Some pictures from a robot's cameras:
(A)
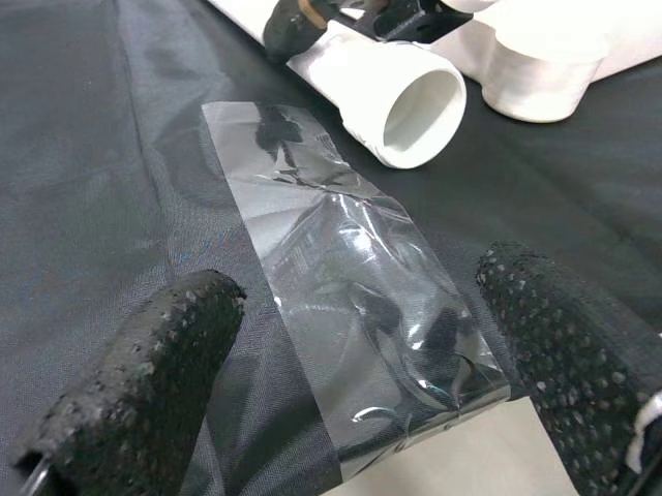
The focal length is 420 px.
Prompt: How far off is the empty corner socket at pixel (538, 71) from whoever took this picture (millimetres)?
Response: 249 millimetres

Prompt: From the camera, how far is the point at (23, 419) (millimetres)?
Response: 130 millimetres

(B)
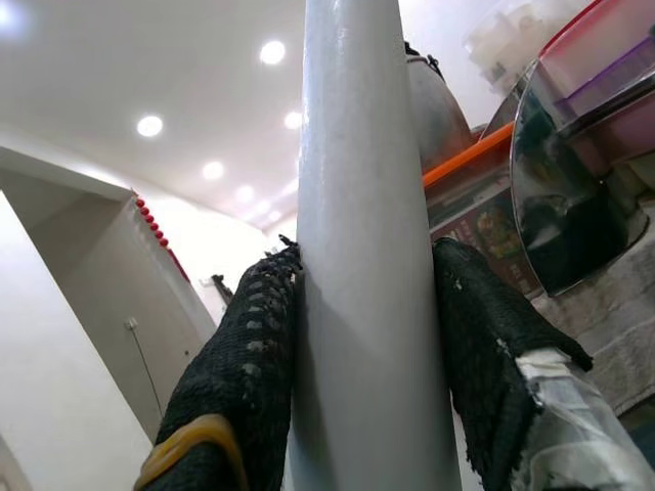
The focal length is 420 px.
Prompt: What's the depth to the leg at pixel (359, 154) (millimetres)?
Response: 94 millimetres

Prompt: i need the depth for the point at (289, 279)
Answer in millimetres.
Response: 86 millimetres

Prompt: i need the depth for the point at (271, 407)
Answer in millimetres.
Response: 62 millimetres

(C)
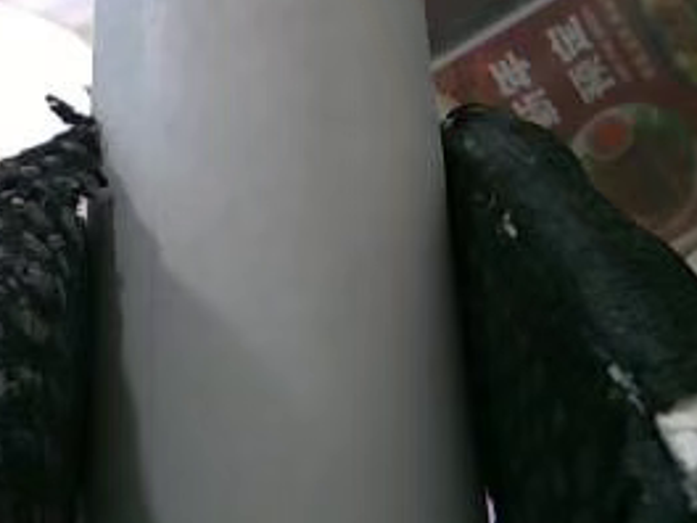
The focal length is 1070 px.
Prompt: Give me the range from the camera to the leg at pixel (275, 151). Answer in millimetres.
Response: 85 millimetres

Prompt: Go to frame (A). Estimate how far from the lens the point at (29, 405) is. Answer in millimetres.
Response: 133 millimetres

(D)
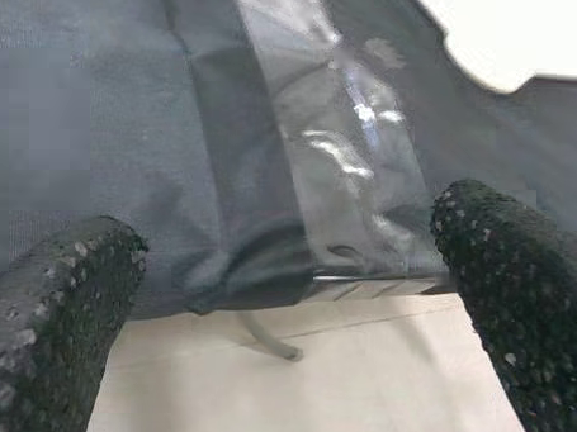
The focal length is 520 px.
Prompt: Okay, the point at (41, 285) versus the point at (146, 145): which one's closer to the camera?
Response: the point at (41, 285)

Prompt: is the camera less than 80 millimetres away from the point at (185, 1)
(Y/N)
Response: N

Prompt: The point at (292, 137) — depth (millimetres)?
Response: 190 millimetres

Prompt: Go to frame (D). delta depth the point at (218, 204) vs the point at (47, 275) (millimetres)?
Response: 93 millimetres

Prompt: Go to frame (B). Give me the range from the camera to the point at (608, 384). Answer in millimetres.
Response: 606 millimetres

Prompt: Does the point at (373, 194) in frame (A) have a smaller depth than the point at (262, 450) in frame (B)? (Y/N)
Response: N

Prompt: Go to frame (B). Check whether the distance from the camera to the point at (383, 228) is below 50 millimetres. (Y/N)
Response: N

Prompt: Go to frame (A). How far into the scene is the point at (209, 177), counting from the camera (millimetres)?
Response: 200 millimetres

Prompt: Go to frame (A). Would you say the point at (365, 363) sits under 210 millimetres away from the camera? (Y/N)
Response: Y

